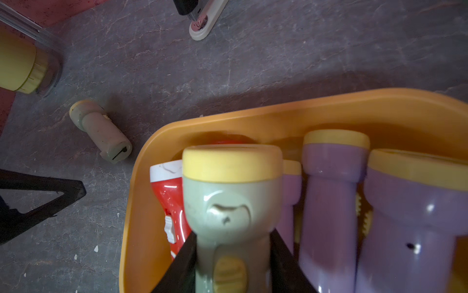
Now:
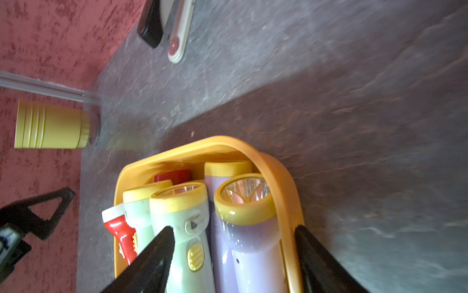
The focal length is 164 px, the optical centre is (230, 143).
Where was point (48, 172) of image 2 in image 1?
out of view
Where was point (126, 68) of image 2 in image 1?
[122, 23]
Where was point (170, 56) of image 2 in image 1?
[192, 31]
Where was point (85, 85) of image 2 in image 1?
[46, 21]
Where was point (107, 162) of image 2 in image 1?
[61, 120]
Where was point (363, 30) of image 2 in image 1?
[390, 76]
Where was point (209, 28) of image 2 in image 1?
[244, 21]
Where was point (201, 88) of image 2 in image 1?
[223, 74]
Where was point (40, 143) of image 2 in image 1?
out of view
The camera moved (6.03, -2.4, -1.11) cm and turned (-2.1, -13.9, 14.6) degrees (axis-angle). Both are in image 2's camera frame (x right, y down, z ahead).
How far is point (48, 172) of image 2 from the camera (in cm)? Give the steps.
Same point in image 1: out of view, so can't triangulate
Depth ≈ 60.2 cm
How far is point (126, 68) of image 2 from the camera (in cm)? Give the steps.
Same point in image 1: (122, 23)
Lens distortion: small, but non-square pixels can throw off triangulation
Depth ≈ 40.0 cm
